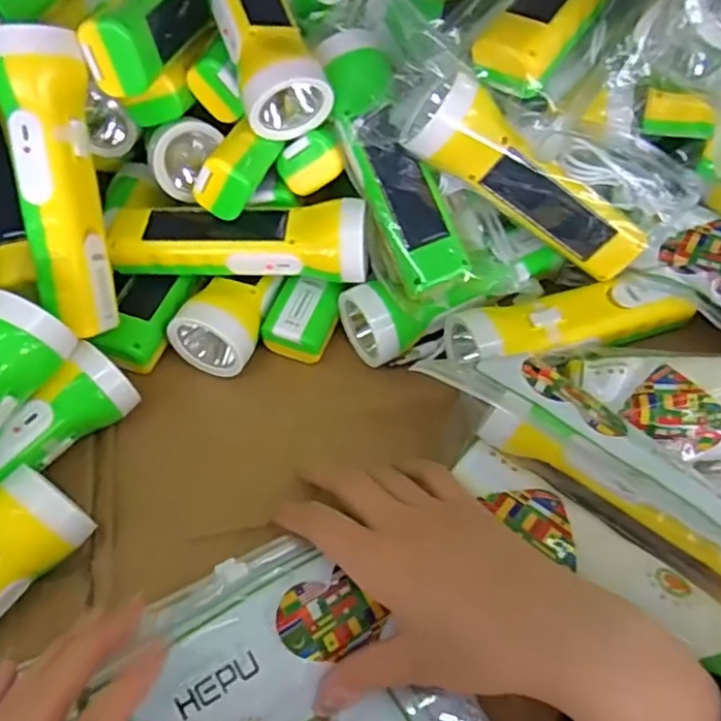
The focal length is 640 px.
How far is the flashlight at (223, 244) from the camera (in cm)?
40.8
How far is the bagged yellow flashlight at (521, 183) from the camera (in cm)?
39.1
